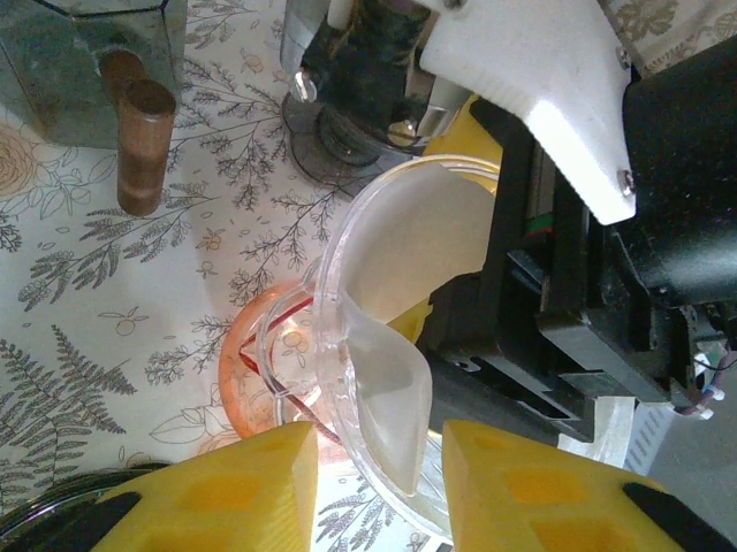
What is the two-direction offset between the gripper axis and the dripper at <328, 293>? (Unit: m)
Left by 0.012 meters, up by 0.022 meters
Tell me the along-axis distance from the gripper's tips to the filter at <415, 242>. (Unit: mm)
59 millimeters
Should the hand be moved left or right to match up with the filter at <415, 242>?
Right
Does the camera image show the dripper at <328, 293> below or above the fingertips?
Above
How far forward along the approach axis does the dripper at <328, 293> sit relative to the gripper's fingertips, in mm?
25 millimeters
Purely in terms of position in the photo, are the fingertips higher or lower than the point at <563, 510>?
Higher
